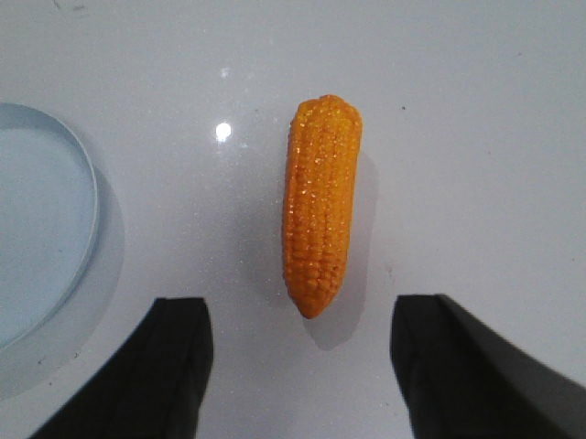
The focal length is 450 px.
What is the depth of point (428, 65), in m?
0.332
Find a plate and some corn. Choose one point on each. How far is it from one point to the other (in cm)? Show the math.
Plate: pixel (48, 177), depth ~ 32.3 cm
Corn: pixel (326, 125), depth ~ 27.1 cm
Gap across the image ~ 19.6 cm
Depth gap = 32.3 - 27.1 = 5.2 cm
Distance = sqrt(gap across the image**2 + depth gap**2) = sqrt(19.6**2 + 5.2**2) = 20.3 cm
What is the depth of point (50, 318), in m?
0.290
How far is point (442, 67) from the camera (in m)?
0.330
